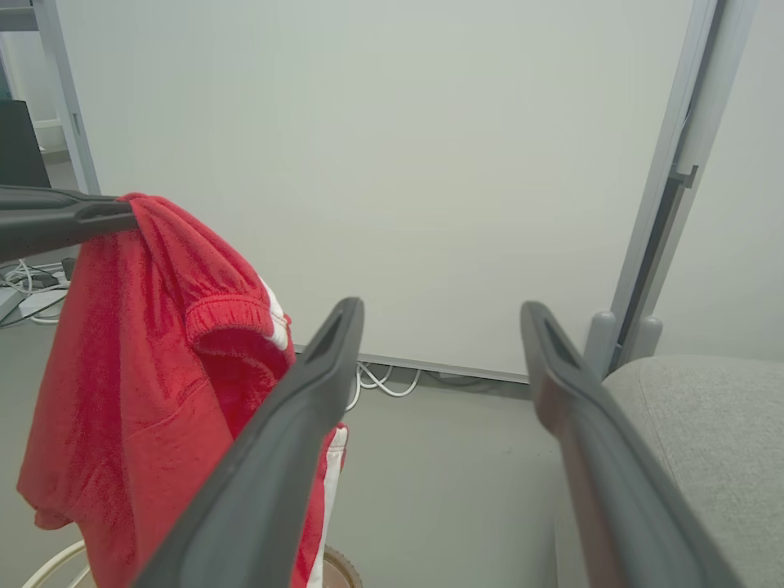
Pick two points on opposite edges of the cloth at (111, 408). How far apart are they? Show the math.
Actual size ≈ 15.4 cm
Opposite edges: (36, 511), (229, 247)
Apparent size = √((229 - 36)² + (511 - 247)²) = 327 px
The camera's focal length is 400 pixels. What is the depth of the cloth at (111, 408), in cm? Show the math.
Distance from the camera = focal length · actual size / apparent size = 400 · 15.4 / 327 = 18.8 cm
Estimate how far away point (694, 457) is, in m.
0.30
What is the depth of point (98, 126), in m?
0.68
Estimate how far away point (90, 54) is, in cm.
62.7
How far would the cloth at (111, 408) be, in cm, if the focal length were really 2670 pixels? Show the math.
Distance from the camera = focal length · actual size / apparent size = 2670 · 15.4 / 327 = 125.7 cm
